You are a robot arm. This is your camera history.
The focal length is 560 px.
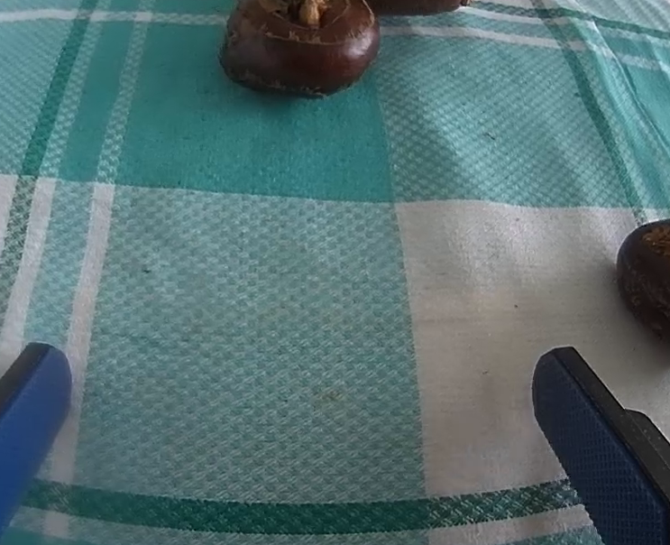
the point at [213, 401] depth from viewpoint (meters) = 0.115
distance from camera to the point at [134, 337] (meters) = 0.118
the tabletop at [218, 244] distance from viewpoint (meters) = 0.132
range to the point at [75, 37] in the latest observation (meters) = 0.158
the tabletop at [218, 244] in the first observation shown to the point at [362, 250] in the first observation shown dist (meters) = 0.035
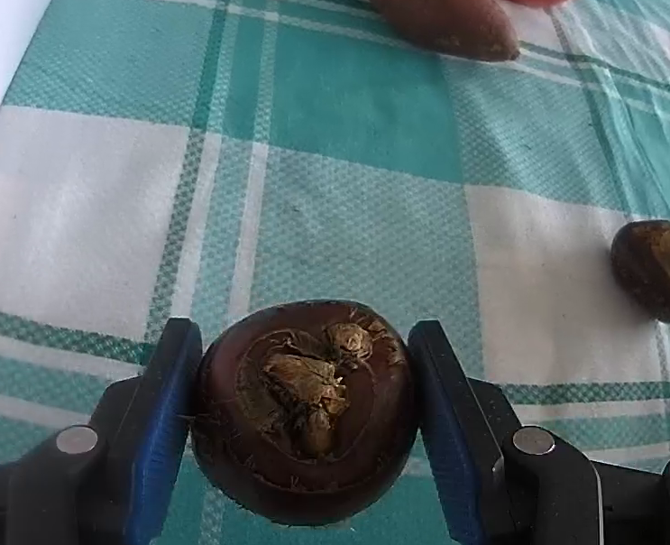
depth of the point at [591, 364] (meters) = 0.177
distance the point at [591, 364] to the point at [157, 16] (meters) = 0.213
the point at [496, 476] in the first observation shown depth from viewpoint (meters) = 0.114
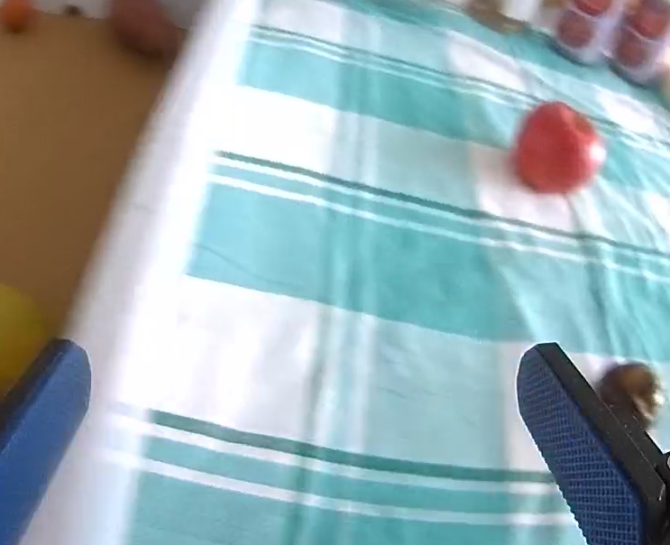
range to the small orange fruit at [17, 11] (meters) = 0.342
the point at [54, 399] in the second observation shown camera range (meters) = 0.133
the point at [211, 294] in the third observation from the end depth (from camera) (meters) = 0.126
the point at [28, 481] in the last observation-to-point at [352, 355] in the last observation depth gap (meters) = 0.187
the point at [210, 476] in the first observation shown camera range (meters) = 0.108
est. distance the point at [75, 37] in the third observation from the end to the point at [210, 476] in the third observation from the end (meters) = 0.143
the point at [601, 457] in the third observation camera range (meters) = 0.080
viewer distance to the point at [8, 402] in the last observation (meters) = 0.084
